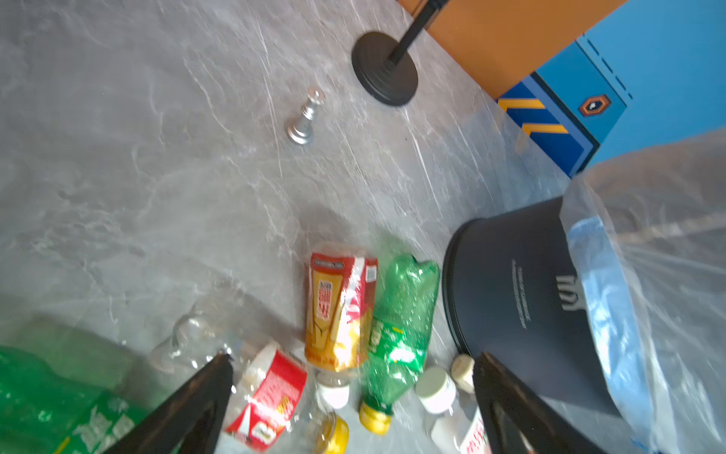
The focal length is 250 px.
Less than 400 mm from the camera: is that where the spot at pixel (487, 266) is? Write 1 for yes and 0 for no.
1
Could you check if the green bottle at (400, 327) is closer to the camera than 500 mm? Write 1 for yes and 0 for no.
1
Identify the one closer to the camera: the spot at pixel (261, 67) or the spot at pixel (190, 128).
the spot at pixel (190, 128)
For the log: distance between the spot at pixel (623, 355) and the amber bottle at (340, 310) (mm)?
203 mm
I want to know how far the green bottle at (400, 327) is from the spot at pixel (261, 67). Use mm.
311 mm
